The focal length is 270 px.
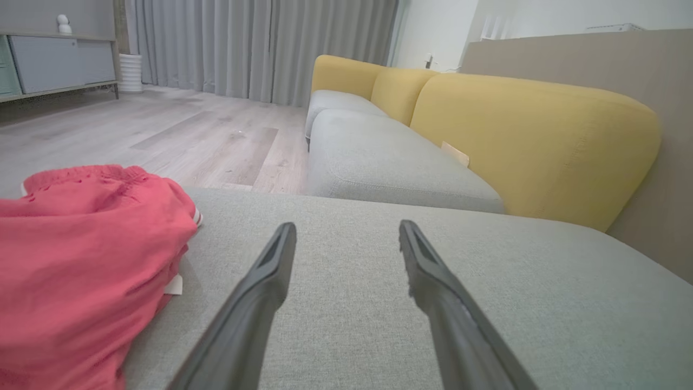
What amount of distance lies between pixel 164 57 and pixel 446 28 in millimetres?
3308

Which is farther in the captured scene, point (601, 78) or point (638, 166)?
point (601, 78)

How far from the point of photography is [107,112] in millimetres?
1971

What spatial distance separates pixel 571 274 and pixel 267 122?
8.570ft

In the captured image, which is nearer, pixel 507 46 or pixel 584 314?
pixel 584 314

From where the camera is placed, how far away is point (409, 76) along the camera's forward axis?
181.5cm

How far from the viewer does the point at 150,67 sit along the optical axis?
126.89 inches

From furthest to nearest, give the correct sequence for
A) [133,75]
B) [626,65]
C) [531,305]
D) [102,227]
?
1. [133,75]
2. [626,65]
3. [531,305]
4. [102,227]

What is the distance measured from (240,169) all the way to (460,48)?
1.669m

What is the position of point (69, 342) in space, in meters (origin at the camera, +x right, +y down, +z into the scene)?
(-0.176, 0.087, 0.157)

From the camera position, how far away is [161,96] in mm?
2794

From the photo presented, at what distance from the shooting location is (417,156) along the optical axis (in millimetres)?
898

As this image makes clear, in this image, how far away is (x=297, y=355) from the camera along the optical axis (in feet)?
0.709

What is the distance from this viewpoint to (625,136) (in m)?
0.637

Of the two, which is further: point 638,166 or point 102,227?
point 638,166

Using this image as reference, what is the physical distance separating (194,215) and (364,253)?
8.62 inches

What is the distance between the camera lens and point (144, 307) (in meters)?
0.194

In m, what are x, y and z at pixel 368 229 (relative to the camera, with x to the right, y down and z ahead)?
(0.033, 0.035, 0.398)

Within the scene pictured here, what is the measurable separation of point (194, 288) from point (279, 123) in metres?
2.581

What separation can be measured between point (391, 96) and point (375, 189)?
161.9 cm

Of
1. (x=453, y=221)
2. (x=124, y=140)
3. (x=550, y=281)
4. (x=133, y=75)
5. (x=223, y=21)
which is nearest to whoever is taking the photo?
(x=550, y=281)

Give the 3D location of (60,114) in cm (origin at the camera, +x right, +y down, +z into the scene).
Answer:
(-201.4, -64.7, 174.6)

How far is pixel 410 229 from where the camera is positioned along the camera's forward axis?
0.326 feet
